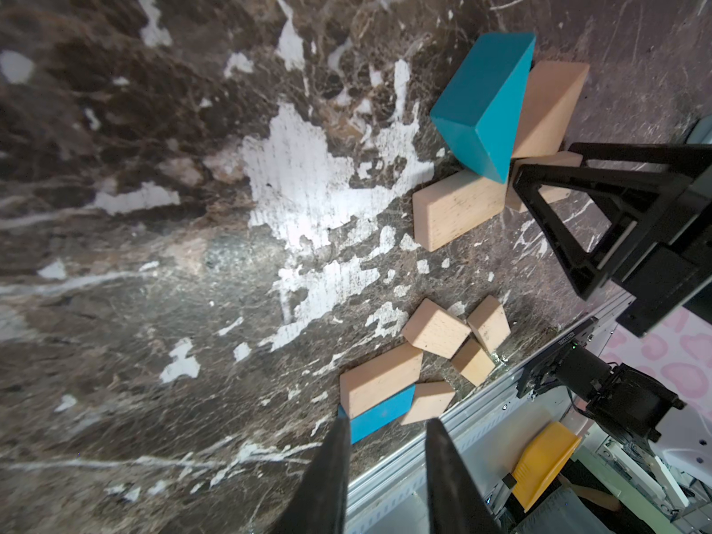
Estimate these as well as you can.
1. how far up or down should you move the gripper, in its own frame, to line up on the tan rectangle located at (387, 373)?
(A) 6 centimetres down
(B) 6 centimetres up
(A)
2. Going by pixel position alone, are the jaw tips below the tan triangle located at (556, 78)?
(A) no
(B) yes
(B)
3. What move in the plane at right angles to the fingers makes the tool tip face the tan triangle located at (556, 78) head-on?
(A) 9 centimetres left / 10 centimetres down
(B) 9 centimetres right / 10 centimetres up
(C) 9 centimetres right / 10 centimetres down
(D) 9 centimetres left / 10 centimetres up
(B)
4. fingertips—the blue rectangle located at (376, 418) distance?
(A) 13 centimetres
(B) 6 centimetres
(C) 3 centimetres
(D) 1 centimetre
(A)
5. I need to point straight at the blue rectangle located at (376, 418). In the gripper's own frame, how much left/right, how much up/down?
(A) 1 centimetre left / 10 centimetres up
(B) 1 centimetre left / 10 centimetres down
(B)
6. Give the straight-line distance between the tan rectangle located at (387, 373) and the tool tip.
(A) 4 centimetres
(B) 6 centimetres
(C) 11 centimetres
(C)
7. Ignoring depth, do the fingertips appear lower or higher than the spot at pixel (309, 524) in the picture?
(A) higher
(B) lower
(A)
